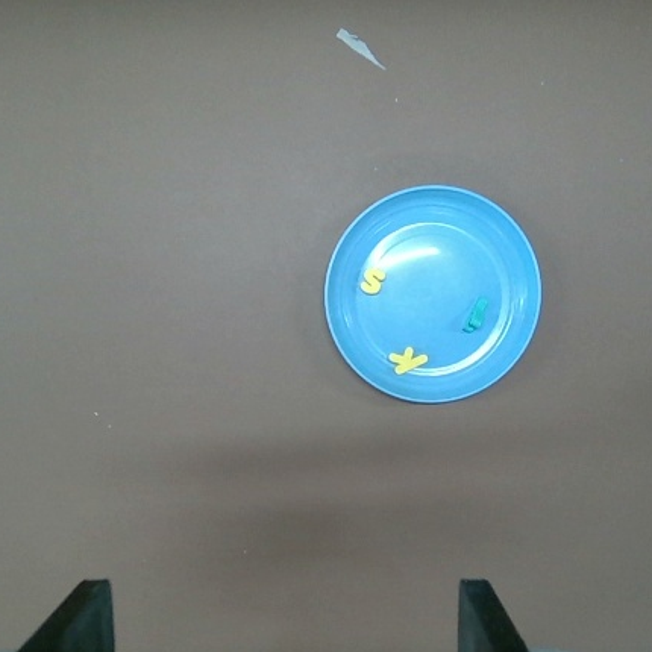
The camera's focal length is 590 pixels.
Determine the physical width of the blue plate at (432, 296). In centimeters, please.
19.7
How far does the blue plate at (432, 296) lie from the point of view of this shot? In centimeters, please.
55.5
